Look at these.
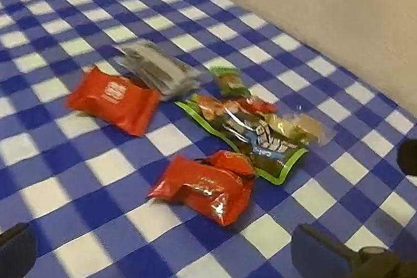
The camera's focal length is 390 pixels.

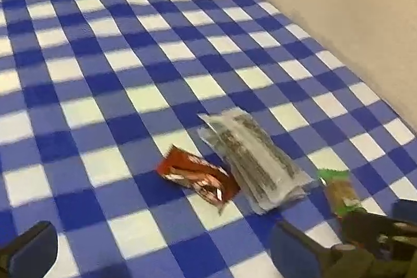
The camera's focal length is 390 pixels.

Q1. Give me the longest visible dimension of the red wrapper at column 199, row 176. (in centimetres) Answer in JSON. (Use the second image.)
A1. {"answer_cm": 5.4}

